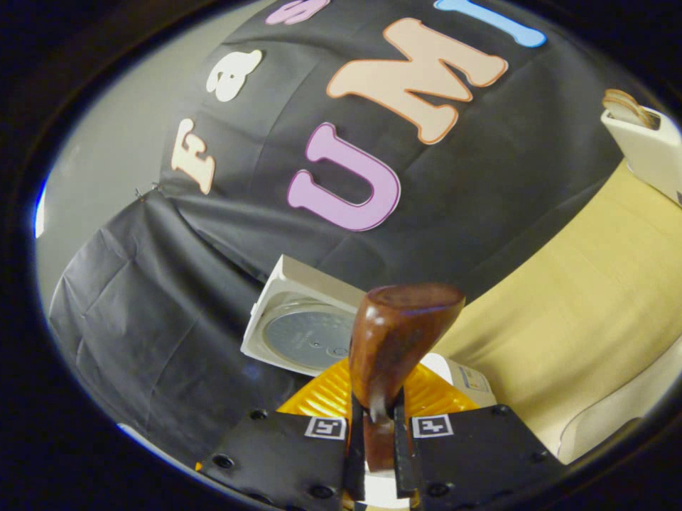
If I'm looking through this camera, how far away is point column 383, row 150? Answer in a sentence. Answer: In this image, the depth of point column 383, row 150 is roughly 46.5 cm.
Find the distance between point column 466, row 133 and the camera. Answer in a sentence. Answer: From where the picture was taken, point column 466, row 133 is about 37.5 cm away.
How far from the camera would you say point column 234, row 329 is? Answer in a sentence. Answer: Looking through the camera, point column 234, row 329 is about 85.8 cm away.
How far into the scene is point column 547, row 286, counting from the camera? Answer in a sentence. Answer: In camera coordinates, point column 547, row 286 has a depth of 29.9 cm.
Tell me which of point column 351, row 392 and point column 273, row 113 is more distant from the lens. Answer in a sentence. Answer: Of point column 351, row 392 and point column 273, row 113, the more distant from the viewpoint is point column 273, row 113.
Depth estimate for point column 523, row 344, please. Answer in a sentence. Answer: Along the camera's viewing axis, point column 523, row 344 is 28.1 cm out.
